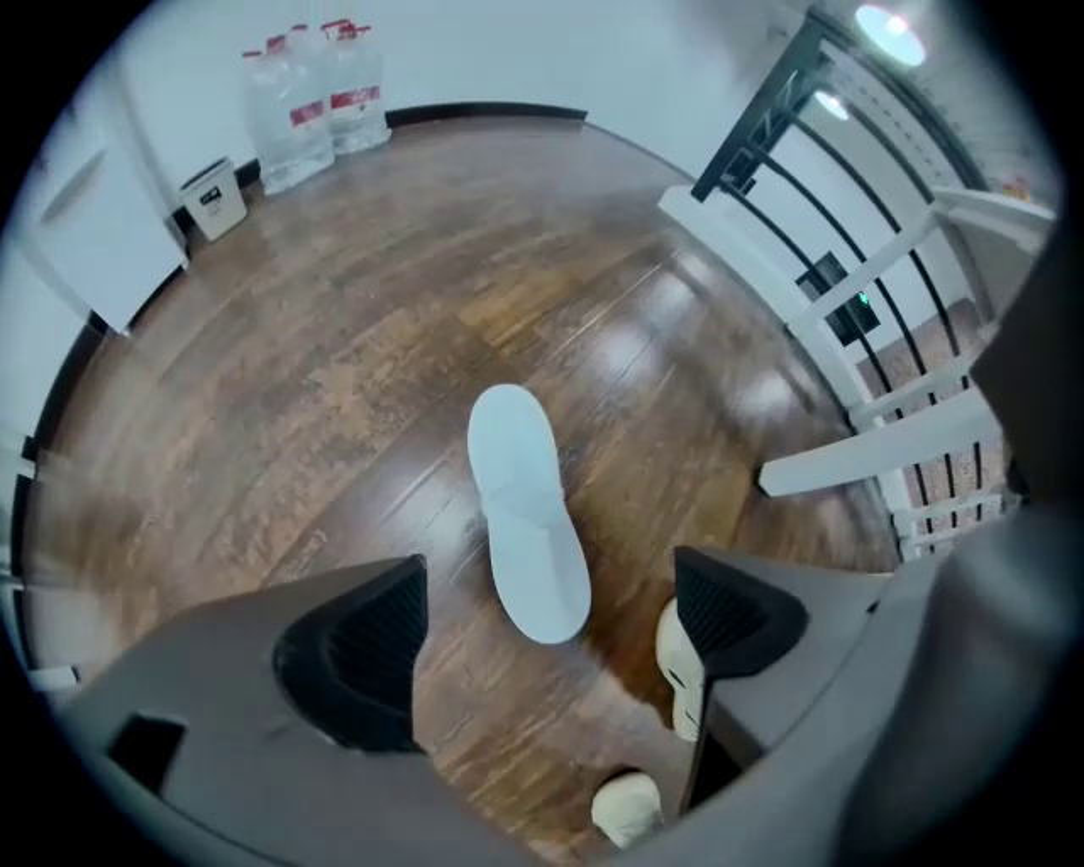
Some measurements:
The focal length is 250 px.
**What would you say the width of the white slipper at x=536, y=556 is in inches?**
3.9 inches

